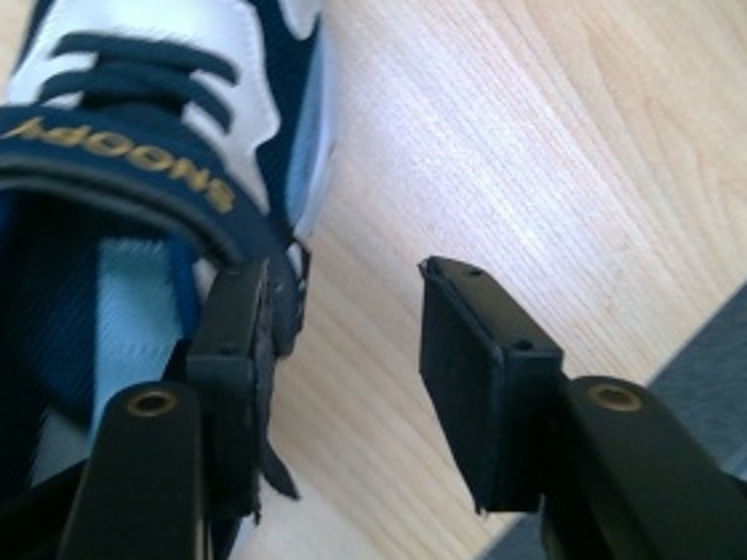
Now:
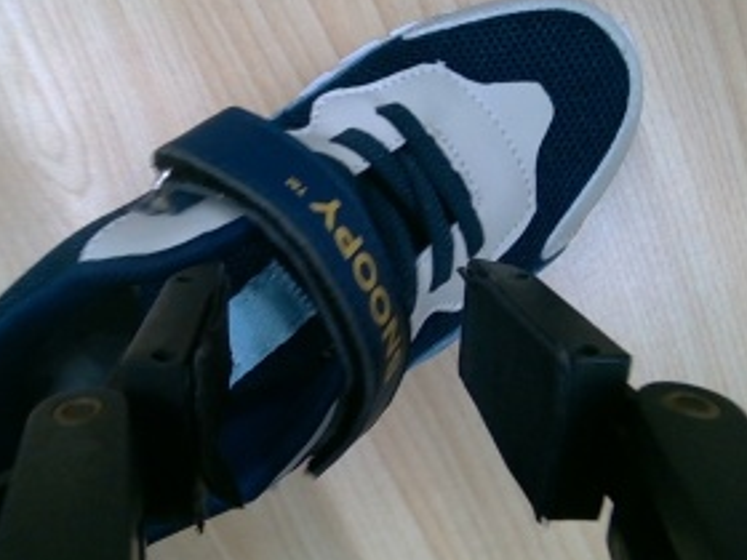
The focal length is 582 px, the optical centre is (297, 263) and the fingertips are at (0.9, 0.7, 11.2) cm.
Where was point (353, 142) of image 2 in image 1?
[57, 89]
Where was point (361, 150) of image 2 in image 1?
[68, 89]
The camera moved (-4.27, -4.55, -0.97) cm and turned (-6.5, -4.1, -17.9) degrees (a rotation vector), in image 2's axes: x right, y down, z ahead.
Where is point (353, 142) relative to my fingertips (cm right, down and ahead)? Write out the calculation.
Same point in image 1: (57, 89)
Lens distortion: small
Corrected for the turn = (57, 89) rotated by (6.5, 4.1, 17.9) degrees = (170, -42)
Shift in y = -42 - 142 = -184 px
Pixels from centre = -42 - 263 = -305 px
Depth = (focal length * move down - pixels from centre * move ahead) / shift = (582 * (-4.55) - (-305) * (-0.97)) / (-184) = (-2648.1 - 295.85) / (-184) = -2943.95 / (-184) = 16.0 cm
Right of the camera = (x - centre x) * depth / focal length = (353 - 297) * 16.0 / 582 = 1.5 cm
Down from the camera = (y - centre y) * depth / focal length = (142 - 263) * 16.0 / 582 = -3.3 cm
Offset = (right, down, depth) - fingertips = (1.5, -3.3, 16.0) - (0.9, 0.7, 11.2) = (0.6, -4.0, 4.8) cm
Between the fingers? no
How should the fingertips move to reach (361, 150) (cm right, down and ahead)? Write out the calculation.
Same point in image 1: (68, 89)
Lens distortion: small
Corrected for the turn = (68, 89) rotated by (6.5, 4.1, 17.9) degrees = (180, -38)
Shift in y = -38 - 150 = -188 px
Pixels from centre = -38 - 263 = -301 px
Depth = (focal length * move down - pixels from centre * move ahead) / shift = (582 * (-4.55) - (-301) * (-0.97)) / (-188) = (-2648.1 - 291.97) / (-188) = -2940.07 / (-188) = 15.6 cm
Right of the camera = (x - centre x) * depth / focal length = (361 - 297) * 15.6 / 582 = 1.7 cm
Down from the camera = (y - centre y) * depth / focal length = (150 - 263) * 15.6 / 582 = -3.0 cm
Offset = (right, down, depth) - fingertips = (1.7, -3.0, 15.6) - (0.9, 0.7, 11.2) = (0.8, -3.7, 4.4) cm
Between the fingers? no
